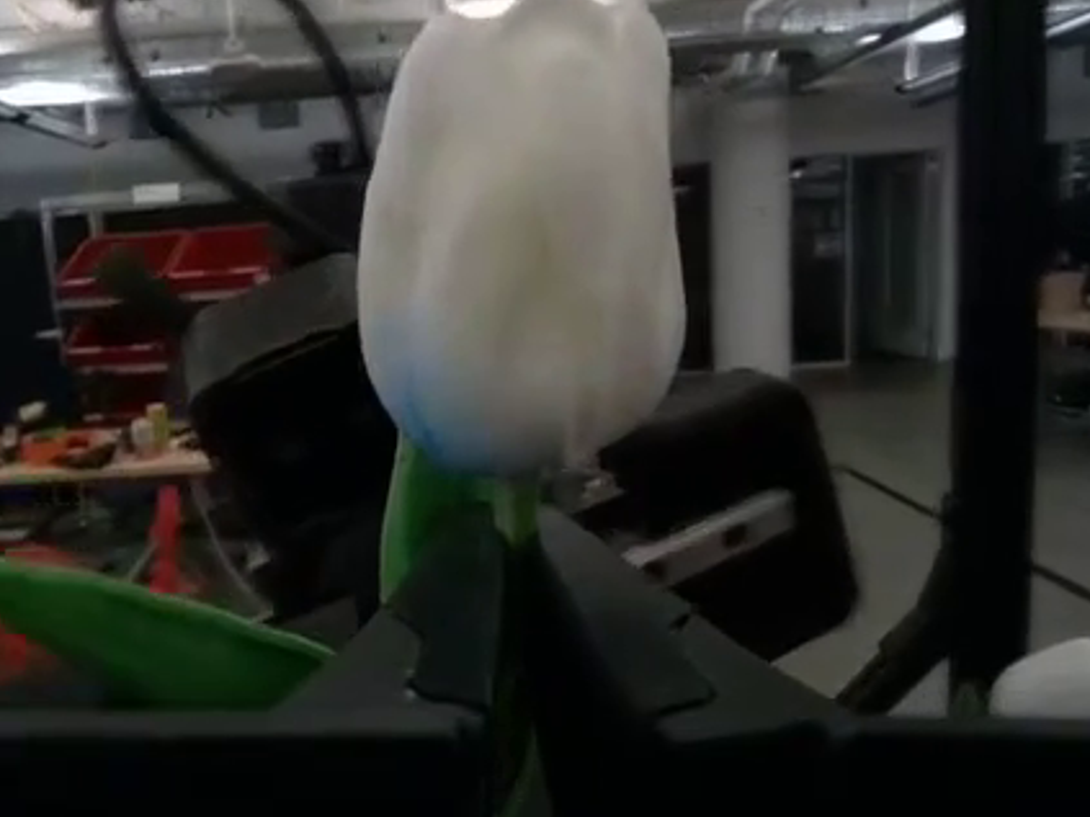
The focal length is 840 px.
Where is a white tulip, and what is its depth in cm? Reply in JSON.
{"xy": [521, 289], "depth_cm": 8.8}
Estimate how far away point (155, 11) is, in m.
4.343
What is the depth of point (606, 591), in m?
0.079
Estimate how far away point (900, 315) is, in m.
5.407
